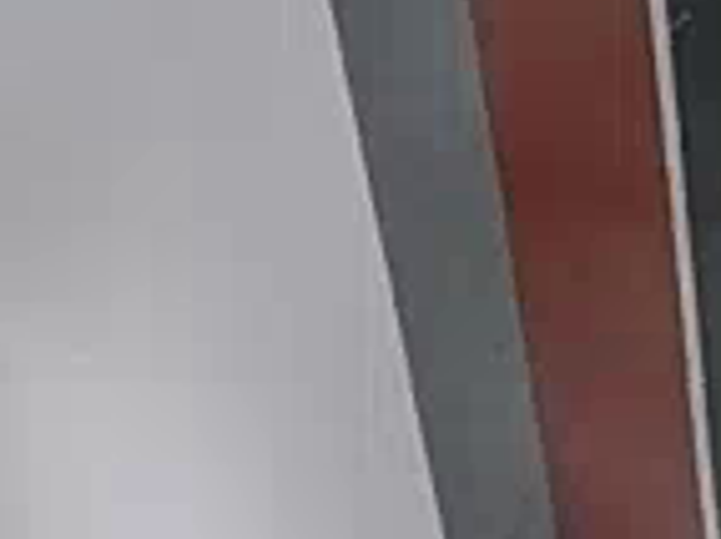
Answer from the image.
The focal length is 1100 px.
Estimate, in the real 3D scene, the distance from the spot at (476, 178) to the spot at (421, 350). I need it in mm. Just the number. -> 363
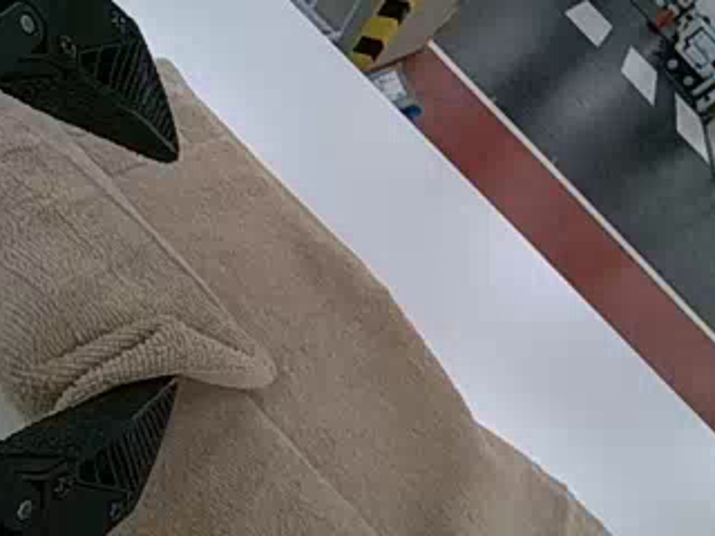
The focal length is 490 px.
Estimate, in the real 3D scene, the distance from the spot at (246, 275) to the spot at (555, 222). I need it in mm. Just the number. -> 2470
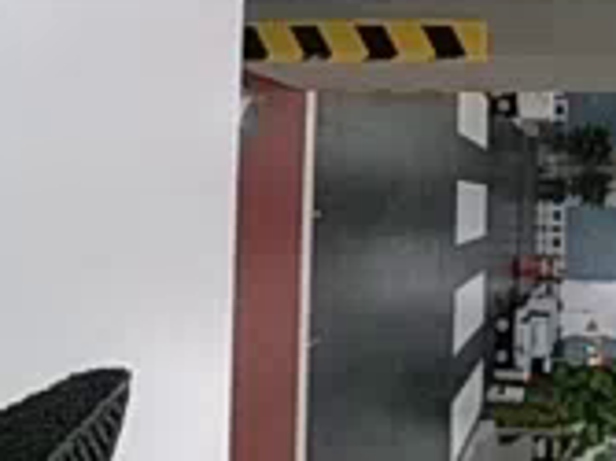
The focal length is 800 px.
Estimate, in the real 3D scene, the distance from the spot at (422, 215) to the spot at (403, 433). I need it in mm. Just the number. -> 1425
